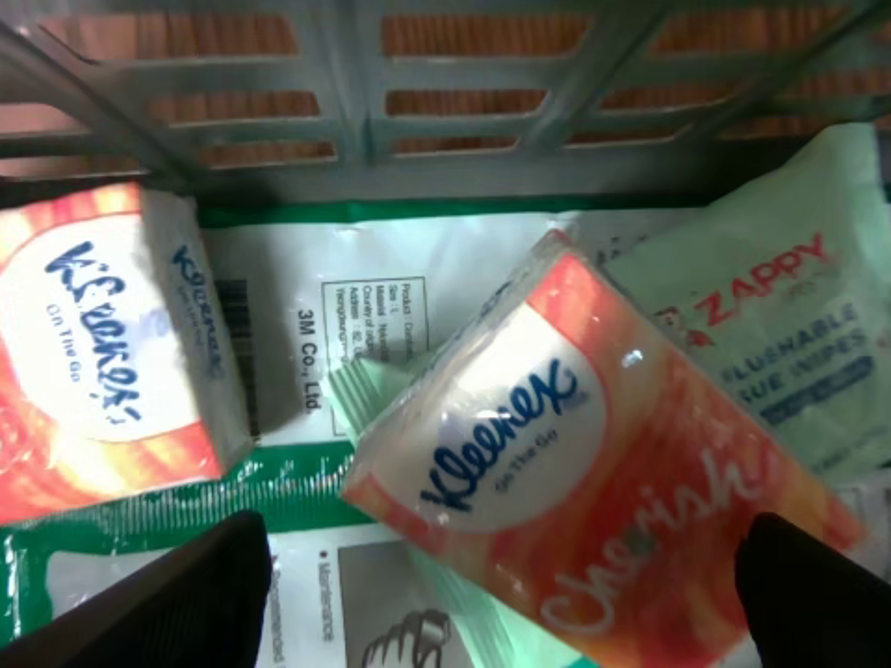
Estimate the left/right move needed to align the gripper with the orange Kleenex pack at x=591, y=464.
right by 1.5 centimetres

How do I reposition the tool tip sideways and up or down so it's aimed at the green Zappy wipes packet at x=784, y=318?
right by 6.1 centimetres and up by 1.9 centimetres

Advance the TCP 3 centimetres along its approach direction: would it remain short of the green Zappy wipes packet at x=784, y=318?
yes

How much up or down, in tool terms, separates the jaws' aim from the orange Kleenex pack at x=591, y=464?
up by 1.4 centimetres

